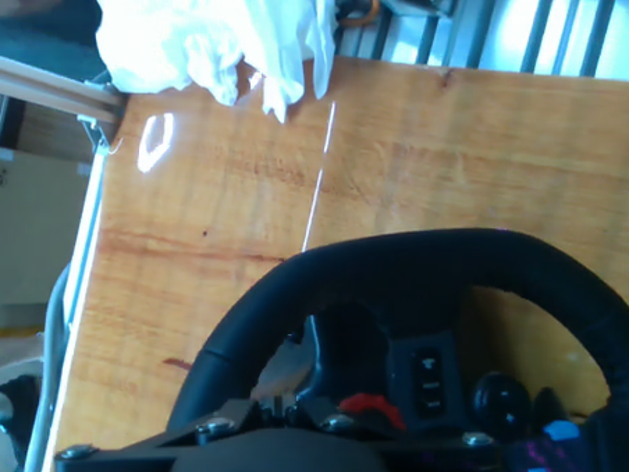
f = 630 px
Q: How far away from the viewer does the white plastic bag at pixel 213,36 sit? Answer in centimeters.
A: 53.4 cm.
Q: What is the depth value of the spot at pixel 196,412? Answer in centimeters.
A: Maybe 26.2 cm.
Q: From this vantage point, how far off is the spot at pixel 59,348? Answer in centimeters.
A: Estimated at 66.3 cm.
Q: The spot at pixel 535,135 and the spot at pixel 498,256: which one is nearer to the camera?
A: The spot at pixel 498,256, I think.
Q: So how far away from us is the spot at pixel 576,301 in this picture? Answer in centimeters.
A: The depth is 32.8 cm.
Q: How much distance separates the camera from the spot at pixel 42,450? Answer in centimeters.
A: I'd say 66.9 cm.
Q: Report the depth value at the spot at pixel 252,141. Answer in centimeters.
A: Depth: 56.0 cm.
